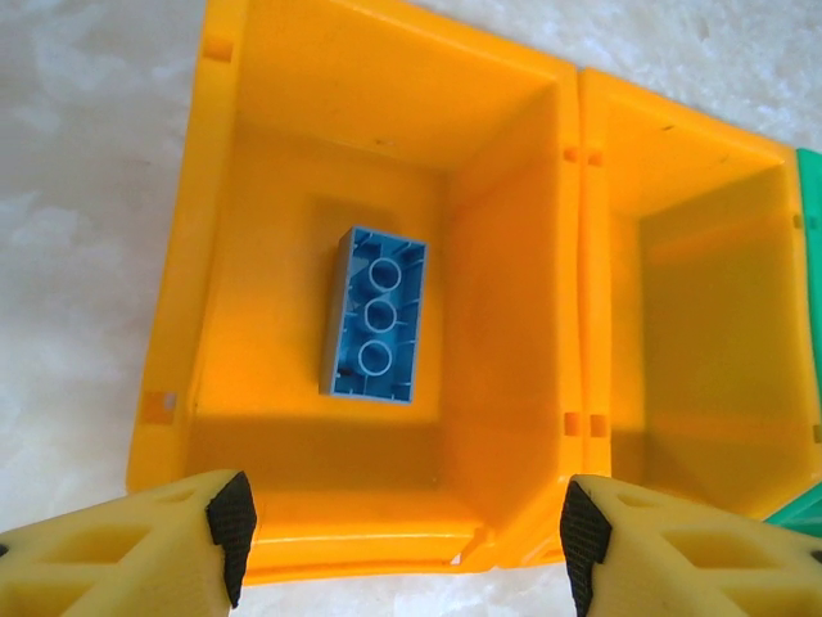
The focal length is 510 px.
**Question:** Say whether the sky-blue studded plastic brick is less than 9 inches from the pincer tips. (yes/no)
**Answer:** Yes.

